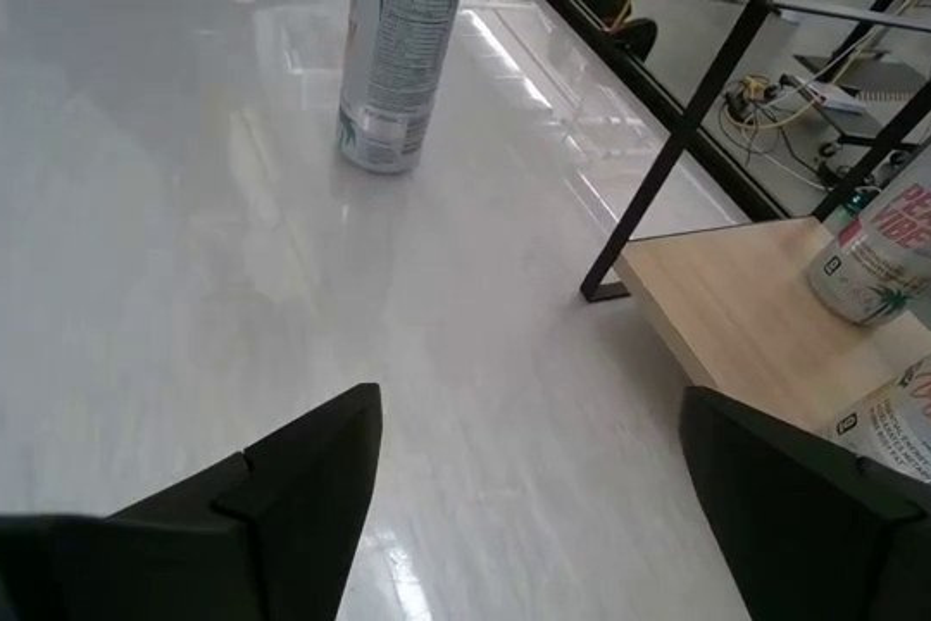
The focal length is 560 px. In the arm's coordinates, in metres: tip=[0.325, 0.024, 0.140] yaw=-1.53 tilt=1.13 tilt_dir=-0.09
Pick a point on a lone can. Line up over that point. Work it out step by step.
Lone can: pixel (390, 78)
Spot straight below the gripper: (411, 614)
Gap right in the image ≈ -0.048 m
Gap up in the image ≈ 0.261 m
Image right, in the arm's axes = (cos(yaw), sin(yaw)) = (cos(-1.53), sin(-1.53)) = (0.041, -0.999)
Image up, in the arm's axes = (-sin(yaw), cos(yaw)) = (0.999, 0.041)
Move = gap right × image right + gap up × image up = -0.048 × (0.041, -0.999) + 0.261 × (0.999, 0.041) = (0.259, 0.059) m
Goal = tip + move = (0.325, 0.024) + (0.259, 0.059) = (0.584, 0.083) m
Distance to move = √(0.259² + 0.059²) = 0.266 m
Already lined up (within 0.02 m)? 0.266 ≥ 0.02, so no
